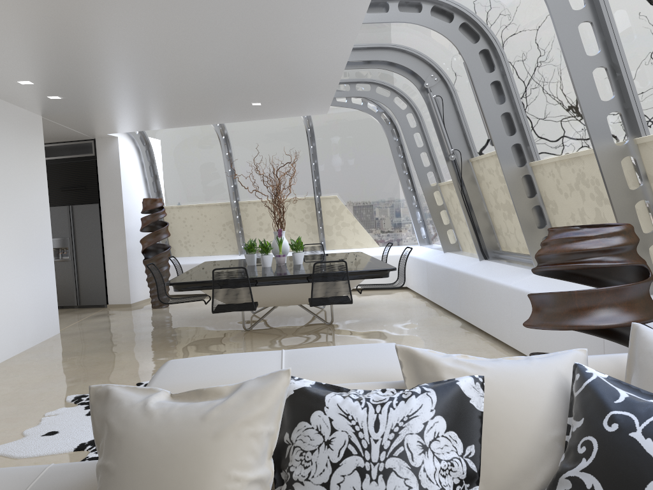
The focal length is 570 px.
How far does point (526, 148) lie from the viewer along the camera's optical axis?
16.8ft

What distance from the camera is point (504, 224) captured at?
20.5 ft

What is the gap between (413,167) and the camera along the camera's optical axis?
951 centimetres

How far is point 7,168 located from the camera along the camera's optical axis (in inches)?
255

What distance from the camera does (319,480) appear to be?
135cm

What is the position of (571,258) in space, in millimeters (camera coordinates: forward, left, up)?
(2799, -1213, -68)

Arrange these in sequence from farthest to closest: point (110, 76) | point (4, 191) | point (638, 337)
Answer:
1. point (4, 191)
2. point (110, 76)
3. point (638, 337)

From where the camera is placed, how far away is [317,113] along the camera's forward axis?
846 centimetres

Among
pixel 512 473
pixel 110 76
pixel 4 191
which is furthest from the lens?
pixel 4 191

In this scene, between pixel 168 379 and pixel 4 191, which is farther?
pixel 4 191

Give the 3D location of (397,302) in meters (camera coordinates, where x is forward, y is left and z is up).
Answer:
(8.55, -1.08, -0.86)

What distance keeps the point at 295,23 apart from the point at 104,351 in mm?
4133

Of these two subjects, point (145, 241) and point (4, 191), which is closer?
point (4, 191)

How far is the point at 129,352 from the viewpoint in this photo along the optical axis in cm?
619

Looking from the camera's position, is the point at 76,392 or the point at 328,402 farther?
the point at 76,392

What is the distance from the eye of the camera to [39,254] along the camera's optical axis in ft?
23.5

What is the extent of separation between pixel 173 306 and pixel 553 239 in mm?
7632

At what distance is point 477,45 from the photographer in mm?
5042

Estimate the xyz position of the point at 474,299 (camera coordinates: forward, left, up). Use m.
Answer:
(6.22, -1.62, -0.60)

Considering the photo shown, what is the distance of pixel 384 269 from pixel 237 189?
508cm

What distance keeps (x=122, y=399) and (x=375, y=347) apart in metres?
0.98

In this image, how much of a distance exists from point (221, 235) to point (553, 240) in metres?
8.48

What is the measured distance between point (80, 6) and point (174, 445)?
11.7 feet
